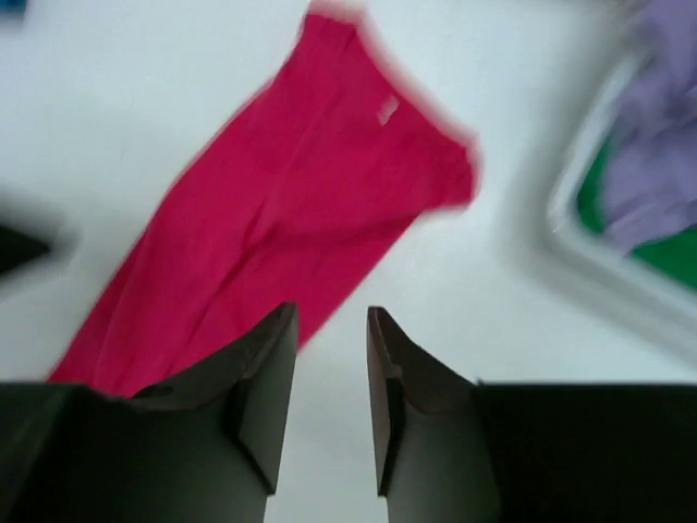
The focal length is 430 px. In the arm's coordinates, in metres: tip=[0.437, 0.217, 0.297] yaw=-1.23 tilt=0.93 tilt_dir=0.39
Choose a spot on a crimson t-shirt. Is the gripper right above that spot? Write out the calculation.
Crimson t-shirt: pixel (294, 207)
Where the gripper would land: (361, 295)
Gap right in the picture ≈ -0.069 m
Gap up in the picture ≈ 0.088 m
Picture right, in the arm's axes = (cos(yaw), sin(yaw)) = (cos(-1.23), sin(-1.23)) = (0.334, -0.942)
Picture up, in the arm's axes = (-sin(yaw), cos(yaw)) = (0.942, 0.334)
Move = gap right × picture right + gap up × picture up = -0.069 × (0.334, -0.942) + 0.088 × (0.942, 0.334) = (0.060, 0.094) m
Goal = tip + move = (0.437, 0.217) + (0.060, 0.094) = (0.497, 0.311) m
Distance to move = √(0.060² + 0.094²) = 0.112 m
Lined up (within 0.02 m)? 0.112 ≥ 0.02, so no
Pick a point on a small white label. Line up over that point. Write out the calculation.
Small white label: pixel (386, 109)
Where the gripper would land: (361, 295)
Gap right in the picture ≈ 0.024 m
Gap up in the picture ≈ 0.189 m
Picture right, in the arm's axes = (cos(yaw), sin(yaw)) = (cos(-1.23), sin(-1.23)) = (0.334, -0.942)
Picture up, in the arm's axes = (-sin(yaw), cos(yaw)) = (0.942, 0.334)
Move = gap right × picture right + gap up × picture up = 0.024 × (0.334, -0.942) + 0.189 × (0.942, 0.334) = (0.186, 0.041) m
Goal = tip + move = (0.437, 0.217) + (0.186, 0.041) = (0.623, 0.258) m
Distance to move = √(0.186² + 0.041²) = 0.190 m
Lined up before the move (within 0.02 m)? 0.190 ≥ 0.02, so no
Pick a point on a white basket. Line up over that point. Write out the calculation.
White basket: pixel (588, 256)
Where the gripper would land: (361, 295)
Gap right in the picture ≈ 0.203 m
Gap up in the picture ≈ 0.038 m
Picture right, in the arm's axes = (cos(yaw), sin(yaw)) = (cos(-1.23), sin(-1.23)) = (0.334, -0.942)
Picture up, in the arm's axes = (-sin(yaw), cos(yaw)) = (0.942, 0.334)
Move = gap right × picture right + gap up × picture up = 0.203 × (0.334, -0.942) + 0.038 × (0.942, 0.334) = (0.104, -0.179) m
Goal = tip + move = (0.437, 0.217) + (0.104, -0.179) = (0.541, 0.038) m
Distance to move = √(0.104² + (-0.179)²) = 0.207 m
Lined up before the move (within 0.02 m)? 0.207 ≥ 0.02, so no
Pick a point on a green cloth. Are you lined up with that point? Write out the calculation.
Green cloth: pixel (670, 256)
Where the gripper would land: (361, 295)
Gap right in the picture ≈ 0.285 m
Gap up in the picture ≈ 0.040 m
Picture right, in the arm's axes = (cos(yaw), sin(yaw)) = (cos(-1.23), sin(-1.23)) = (0.334, -0.942)
Picture up, in the arm's axes = (-sin(yaw), cos(yaw)) = (0.942, 0.334)
Move = gap right × picture right + gap up × picture up = 0.285 × (0.334, -0.942) + 0.040 × (0.942, 0.334) = (0.133, -0.255) m
Goal = tip + move = (0.437, 0.217) + (0.133, -0.255) = (0.570, -0.038) m
Distance to move = √(0.133² + (-0.255)²) = 0.288 m
Lined up (within 0.02 m)? 0.288 ≥ 0.02, so no
